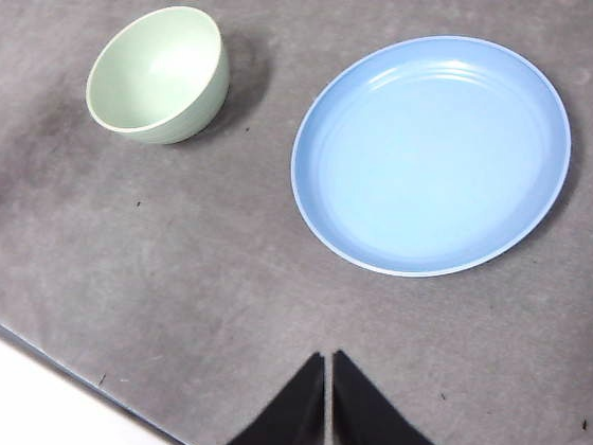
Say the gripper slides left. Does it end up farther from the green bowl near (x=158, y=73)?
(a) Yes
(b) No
(b) No
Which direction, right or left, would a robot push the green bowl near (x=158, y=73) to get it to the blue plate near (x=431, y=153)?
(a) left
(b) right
(b) right
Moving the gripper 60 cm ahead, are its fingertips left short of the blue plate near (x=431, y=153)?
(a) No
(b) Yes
(a) No
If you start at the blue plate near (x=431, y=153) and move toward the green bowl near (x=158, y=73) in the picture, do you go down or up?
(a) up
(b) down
(a) up
